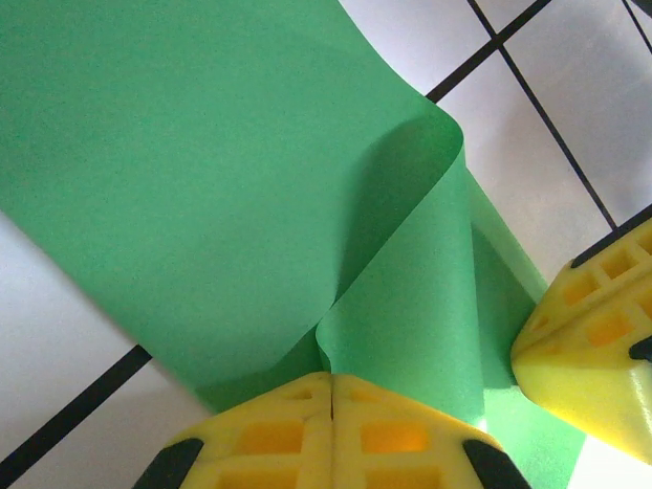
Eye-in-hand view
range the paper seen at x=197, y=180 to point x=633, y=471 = 17.5 cm
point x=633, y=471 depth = 14.6 cm
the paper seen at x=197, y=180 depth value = 9.1 cm
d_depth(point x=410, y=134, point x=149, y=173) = 3.3 cm
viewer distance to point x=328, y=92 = 11.0 cm
